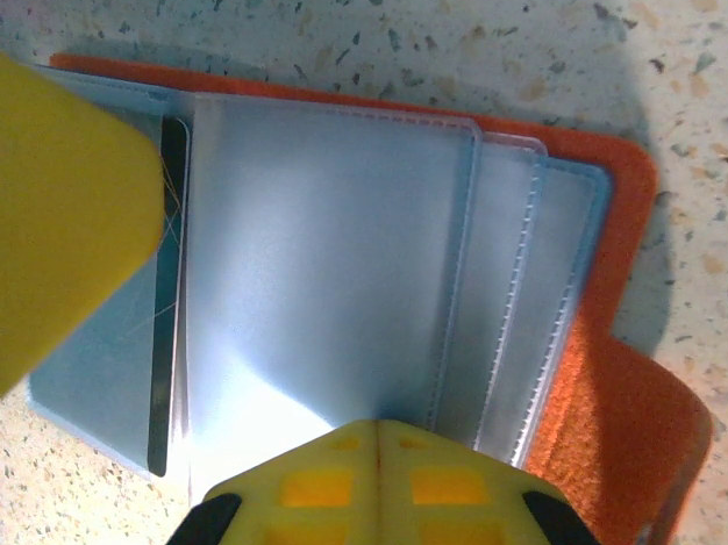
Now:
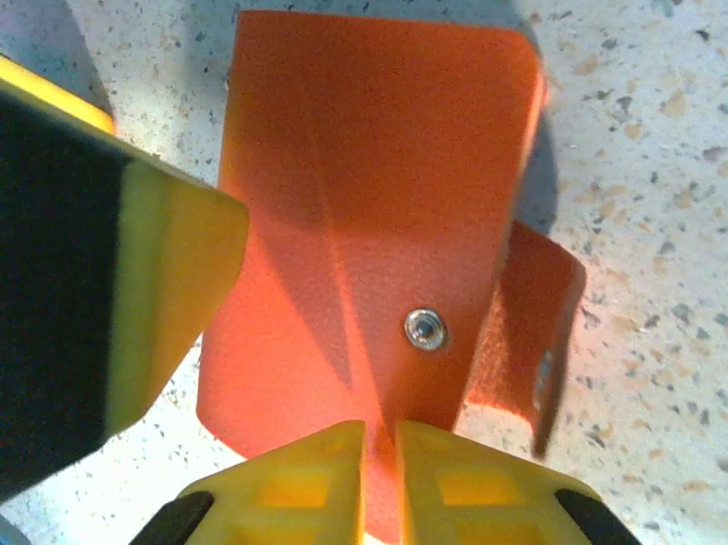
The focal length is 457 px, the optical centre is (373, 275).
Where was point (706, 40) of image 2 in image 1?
[660, 71]
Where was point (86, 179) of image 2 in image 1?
moved
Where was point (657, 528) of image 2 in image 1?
out of view
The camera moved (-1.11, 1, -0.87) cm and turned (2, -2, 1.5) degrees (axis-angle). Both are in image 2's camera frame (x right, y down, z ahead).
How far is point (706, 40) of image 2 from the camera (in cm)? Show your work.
In image 1: (660, 71)
Lens distortion: small
Corrected for the turn = (660, 71) rotated by (-2, 2, -1.5) degrees = (673, 78)
Shift in y = 78 - 40 = 38 px
Pixels from centre = 78 - 275 = -197 px
Depth = (focal length × move down - pixels from centre × move ahead) / shift = (457 × 1 - (-197) × (-0.87)) / 38 = (457 - 171.39) / 38 = 285.61 / 38 = 7.5 cm
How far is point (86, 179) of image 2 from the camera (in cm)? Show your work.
In image 1: it moved, so can't triangulate
Depth ≈ 4.2 cm
